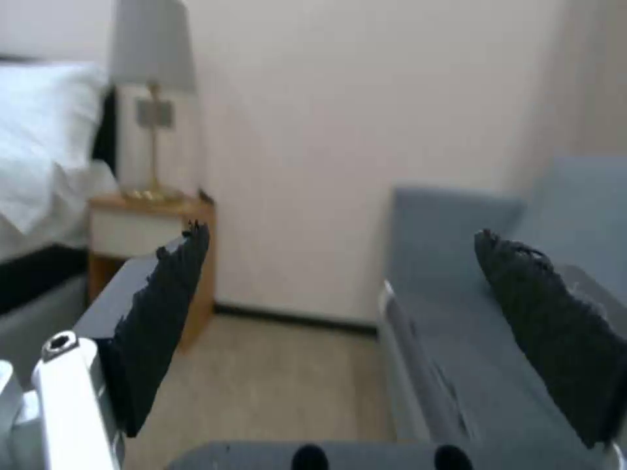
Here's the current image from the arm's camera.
distance from camera to point (220, 127)?
(A) 0.99 m
(B) 1.50 m
(C) 2.28 m
(D) 3.46 m
=> (B)
I'd like the distance from the camera to point (458, 249).
(A) 1.31 m
(B) 6.27 m
(C) 2.86 m
=> (A)
Depth-wise, which is further back, point (469, 169) or point (610, 247)?
(A) point (610, 247)
(B) point (469, 169)
=> (B)
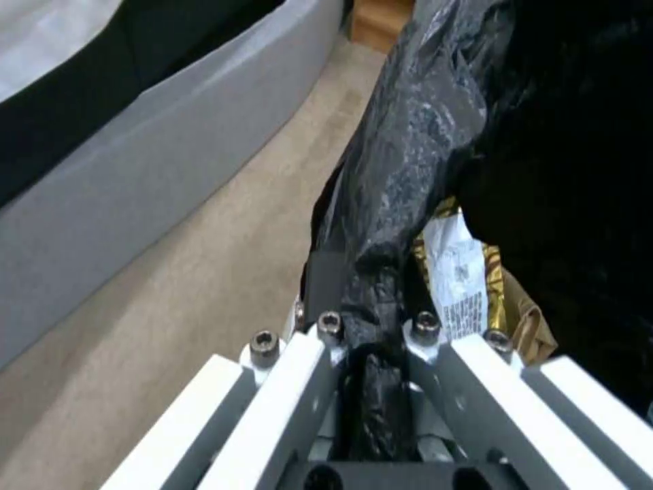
distance from camera to point (303, 151)?
(A) 0.75 m
(B) 0.22 m
(C) 0.40 m
=> (A)
I'd like the distance from the camera to point (213, 107).
(A) 1.93 m
(B) 3.55 m
(C) 1.05 m
(D) 0.57 m
=> (D)
Depth-wise, which is further back, point (207, 133) or point (7, 403)?
(A) point (7, 403)
(B) point (207, 133)
=> (B)
